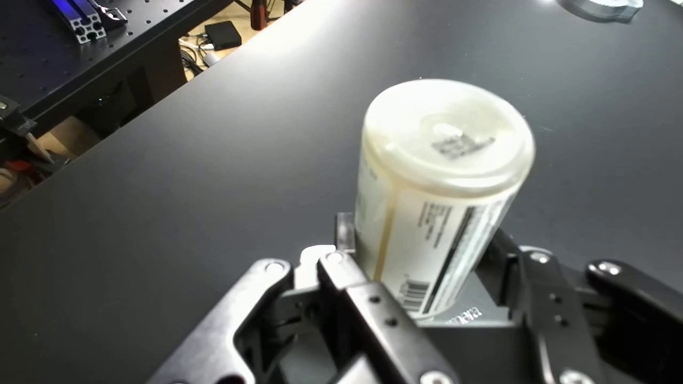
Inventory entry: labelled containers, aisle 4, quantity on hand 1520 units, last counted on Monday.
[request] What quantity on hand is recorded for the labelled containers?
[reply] 1520 units
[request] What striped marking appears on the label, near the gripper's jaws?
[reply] A barcode
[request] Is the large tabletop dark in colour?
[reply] Yes, the large tabletop is dark grey or black.
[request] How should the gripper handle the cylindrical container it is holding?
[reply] It should grip the container firmly yet gently, so that it neither slips nor becomes crushed.
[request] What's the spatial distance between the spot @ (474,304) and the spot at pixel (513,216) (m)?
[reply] 0.123 m
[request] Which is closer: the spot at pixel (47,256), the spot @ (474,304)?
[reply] The spot at pixel (47,256)
